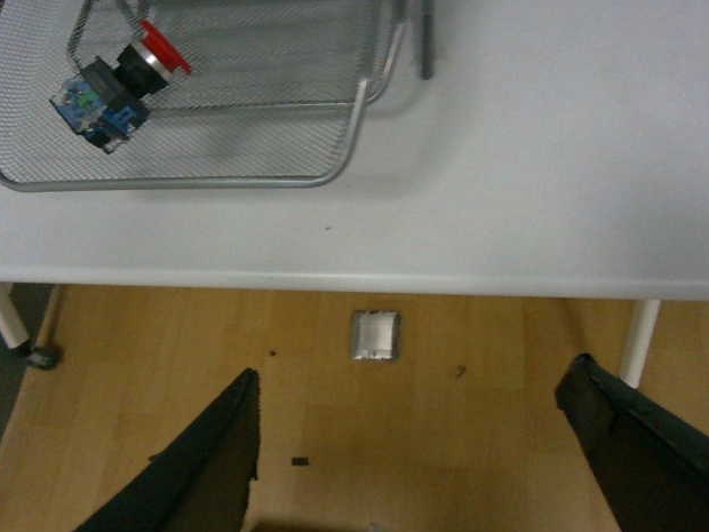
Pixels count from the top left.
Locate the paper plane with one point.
not in the image
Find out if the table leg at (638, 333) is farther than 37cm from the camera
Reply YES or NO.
YES
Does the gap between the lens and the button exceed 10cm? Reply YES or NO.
YES
